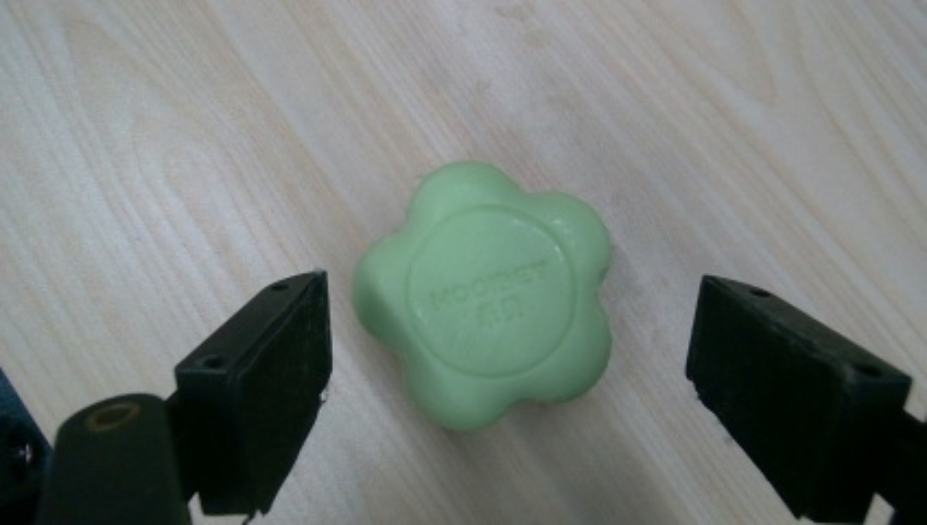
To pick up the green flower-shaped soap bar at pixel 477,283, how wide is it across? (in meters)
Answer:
0.057 meters
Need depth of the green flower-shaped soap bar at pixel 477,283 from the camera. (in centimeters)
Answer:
10.8 centimeters
